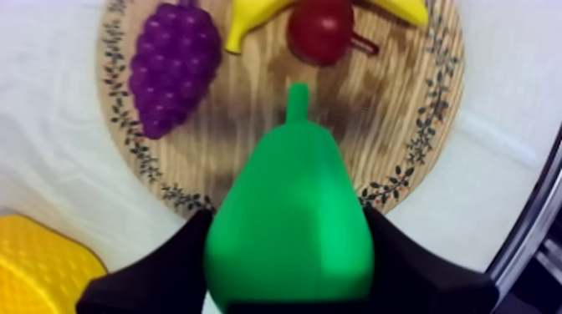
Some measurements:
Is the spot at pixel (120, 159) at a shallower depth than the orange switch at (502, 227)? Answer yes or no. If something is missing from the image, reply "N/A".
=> N/A
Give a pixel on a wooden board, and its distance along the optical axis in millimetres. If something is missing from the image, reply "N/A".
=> (394, 142), 267 mm
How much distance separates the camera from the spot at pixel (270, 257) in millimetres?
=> Approximately 96 mm.
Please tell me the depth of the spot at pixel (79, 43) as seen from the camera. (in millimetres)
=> Approximately 276 mm.
